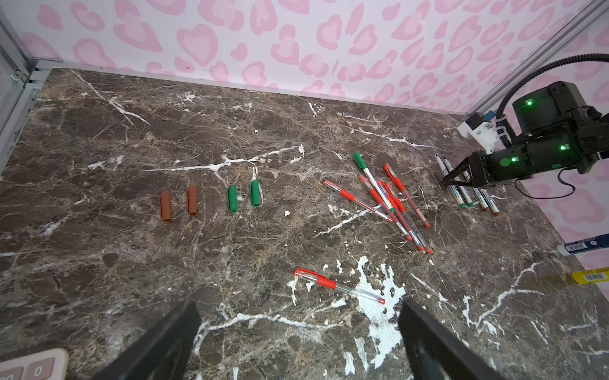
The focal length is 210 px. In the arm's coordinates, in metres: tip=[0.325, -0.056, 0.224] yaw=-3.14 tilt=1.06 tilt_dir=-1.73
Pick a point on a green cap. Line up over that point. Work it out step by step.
Green cap: pixel (254, 189)
Where the gripper would land: (245, 327)
Gap right in the image ≈ -0.008 m, after correcting for the viewing angle (in raw pixels, the point is right of the landing spot)
Gap up in the image ≈ 0.185 m
Image right, in the arm's axes = (cos(yaw), sin(yaw)) = (cos(-3.14), sin(-3.14)) = (-1.000, -0.002)
Image up, in the arm's axes = (-sin(yaw), cos(yaw)) = (0.002, -1.000)
Move = gap right · image right + gap up · image up = -0.008 · (-1.000, -0.002) + 0.185 · (0.002, -1.000) = (0.008, -0.185) m
Goal = tip + move = (0.325, -0.056) + (0.008, -0.185) = (0.333, -0.241) m
Distance to move = √(0.008² + (-0.185)²) = 0.185 m
Already lined up (within 0.02 m)? 0.185 ≥ 0.02, so no
